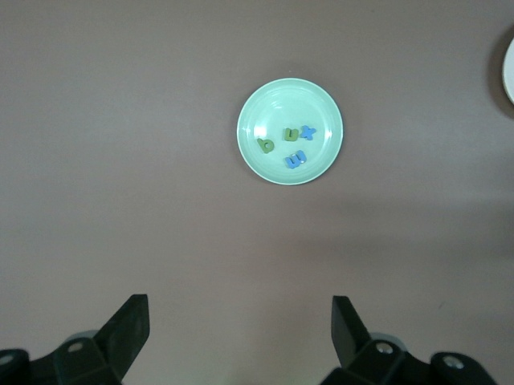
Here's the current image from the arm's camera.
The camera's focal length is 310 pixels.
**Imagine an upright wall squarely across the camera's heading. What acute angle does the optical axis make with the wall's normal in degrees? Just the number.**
83

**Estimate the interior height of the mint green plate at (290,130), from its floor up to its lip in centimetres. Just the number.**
2.0

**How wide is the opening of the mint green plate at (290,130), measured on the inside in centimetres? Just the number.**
18.7

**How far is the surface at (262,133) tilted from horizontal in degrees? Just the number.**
5

